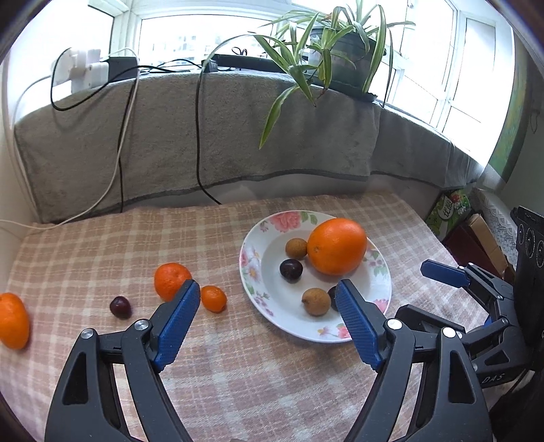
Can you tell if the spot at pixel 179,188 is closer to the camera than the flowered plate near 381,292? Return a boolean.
false

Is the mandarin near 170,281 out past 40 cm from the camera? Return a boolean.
false

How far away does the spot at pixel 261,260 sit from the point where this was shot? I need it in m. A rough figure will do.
Around 0.23 m.

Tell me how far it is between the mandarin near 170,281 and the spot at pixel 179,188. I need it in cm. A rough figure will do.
Just about 17 cm.

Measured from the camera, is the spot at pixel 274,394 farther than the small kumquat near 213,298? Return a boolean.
false

